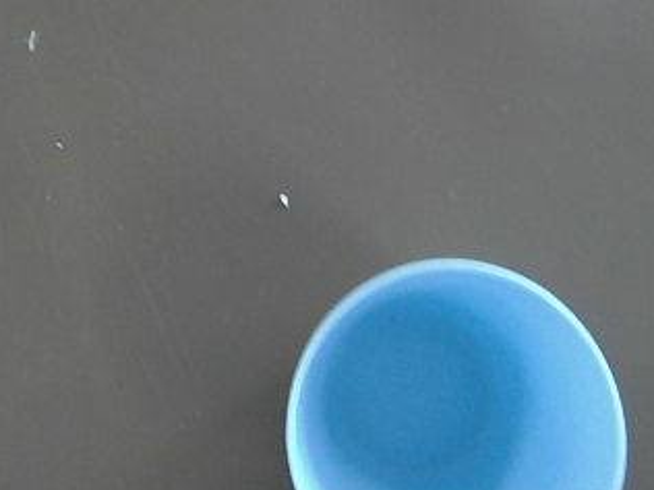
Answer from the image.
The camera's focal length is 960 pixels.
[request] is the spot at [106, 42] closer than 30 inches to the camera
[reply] yep
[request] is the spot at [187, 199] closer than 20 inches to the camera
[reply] yep
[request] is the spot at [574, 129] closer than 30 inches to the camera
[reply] yep
